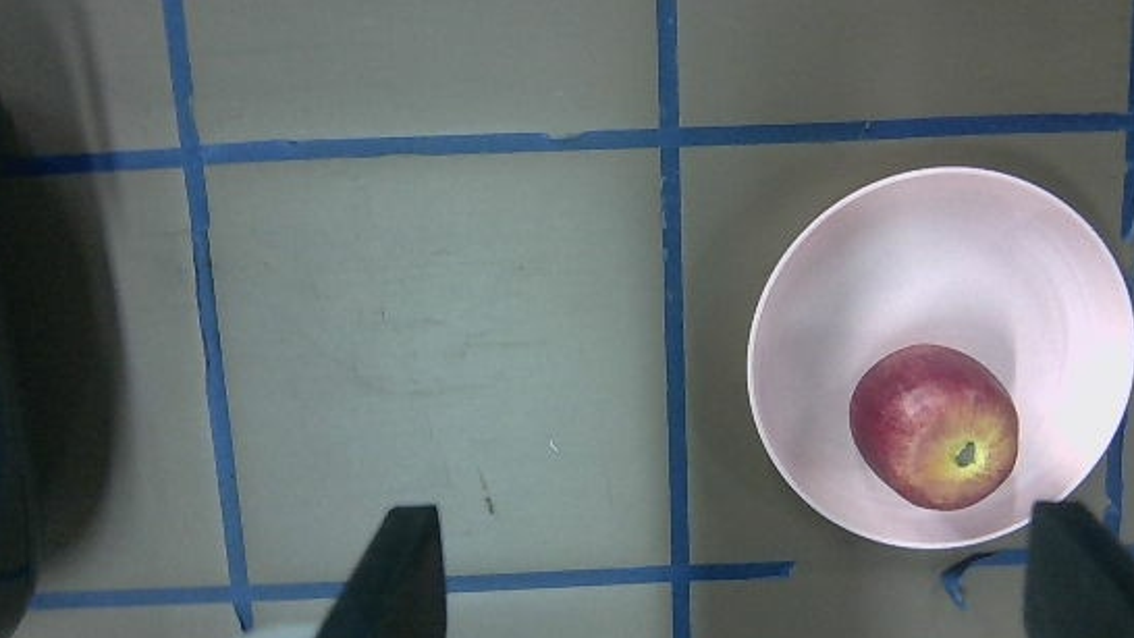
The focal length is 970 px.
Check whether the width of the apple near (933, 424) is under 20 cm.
yep
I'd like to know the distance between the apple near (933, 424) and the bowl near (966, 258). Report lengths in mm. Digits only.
102
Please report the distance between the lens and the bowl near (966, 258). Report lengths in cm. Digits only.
50.2
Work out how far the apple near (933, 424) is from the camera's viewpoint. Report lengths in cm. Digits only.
44.6
